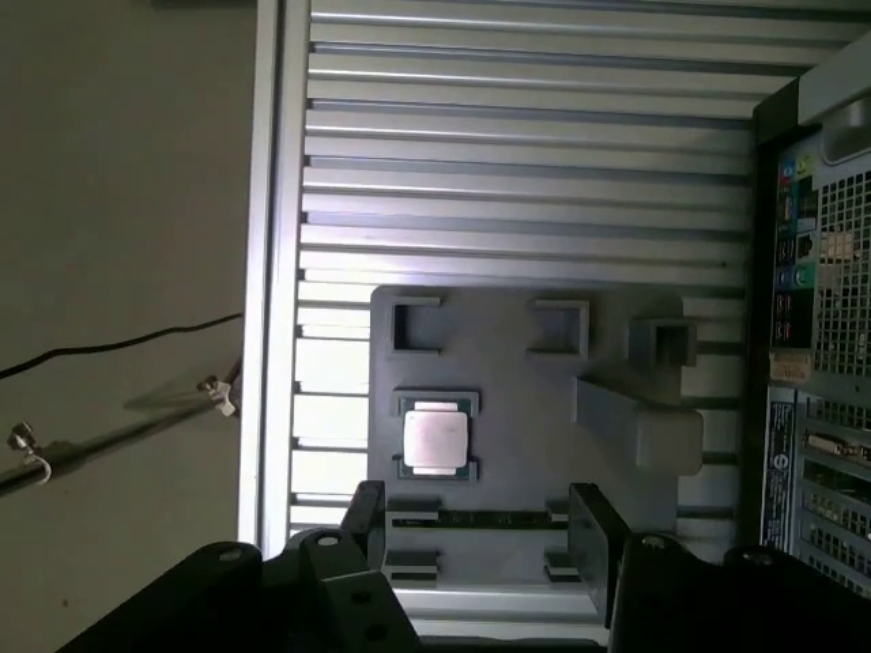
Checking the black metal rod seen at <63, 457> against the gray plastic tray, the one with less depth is the gray plastic tray.
